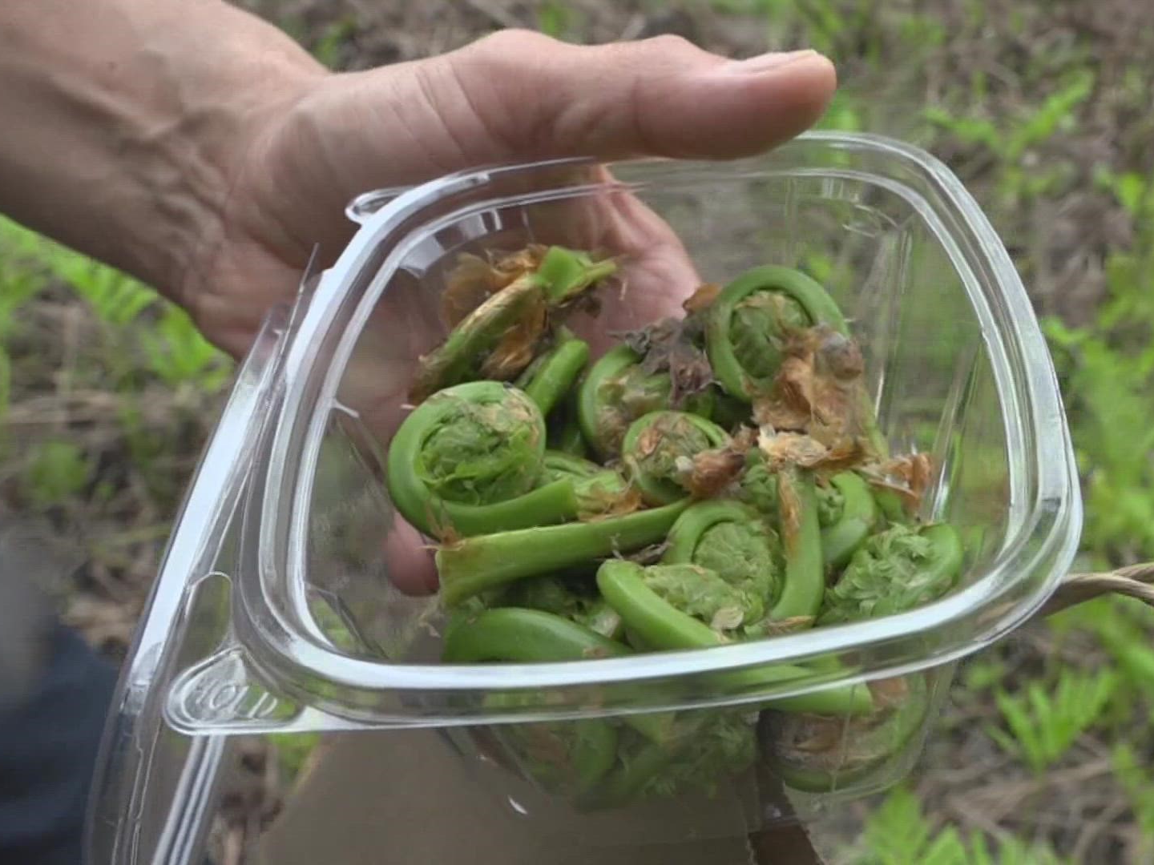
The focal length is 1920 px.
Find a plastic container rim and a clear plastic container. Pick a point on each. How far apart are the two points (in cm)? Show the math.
Plastic container rim: pixel (989, 587), depth ≈ 28.8 cm
Clear plastic container: pixel (344, 388), depth ≈ 34.2 cm
Gap across the image ≈ 11.2 cm
Depth gap = 34.2 − 28.8 = 5.4 cm
Straight-line distance = √(gap across the image² + depth gap²) = √(11.2² + 5.4²) = 12.4 cm
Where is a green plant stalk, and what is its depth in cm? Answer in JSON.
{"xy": [703, 636], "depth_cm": 29.6}
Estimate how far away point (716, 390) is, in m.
0.349
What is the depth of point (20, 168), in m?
0.436
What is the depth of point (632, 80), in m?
0.364
